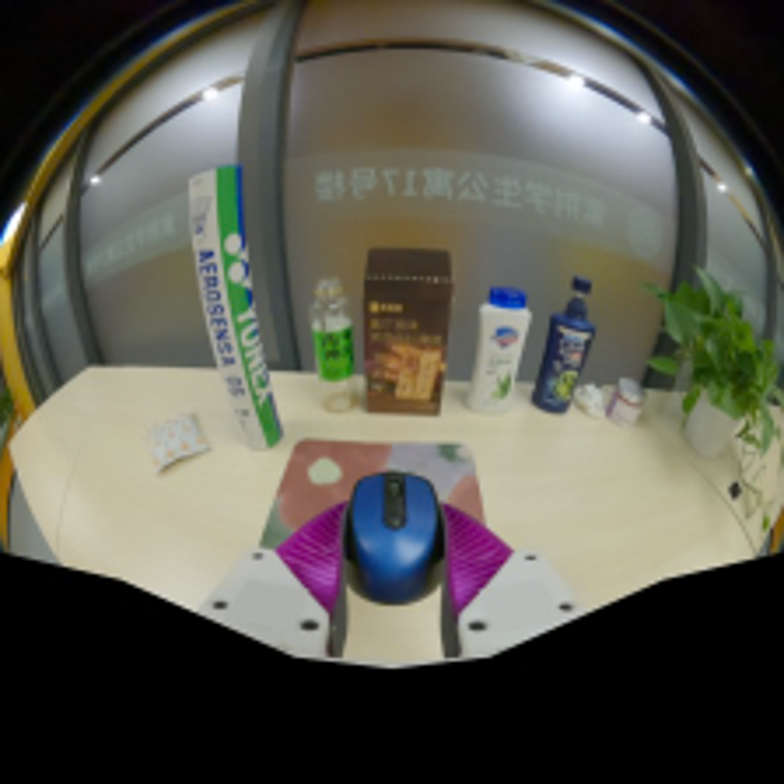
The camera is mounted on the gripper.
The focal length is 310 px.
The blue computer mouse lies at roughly 11.6 cm from the camera.
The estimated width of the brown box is 11.0 cm.
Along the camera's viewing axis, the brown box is 38.2 cm out.
